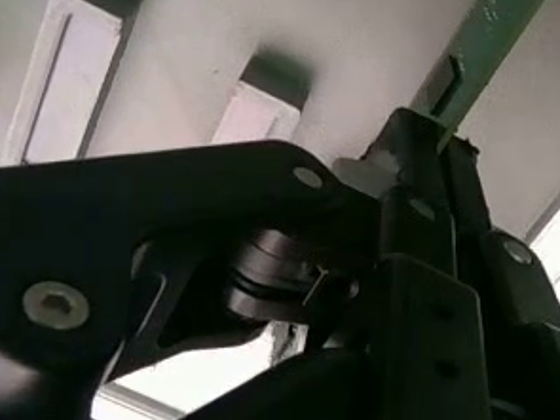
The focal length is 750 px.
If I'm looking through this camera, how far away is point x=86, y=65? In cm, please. 19.3 centimetres
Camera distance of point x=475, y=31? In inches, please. 6.0 inches
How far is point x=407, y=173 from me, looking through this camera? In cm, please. 13.1 centimetres
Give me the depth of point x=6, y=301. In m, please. 0.073 metres
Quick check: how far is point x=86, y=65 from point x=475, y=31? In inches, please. 3.8 inches
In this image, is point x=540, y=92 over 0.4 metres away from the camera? no
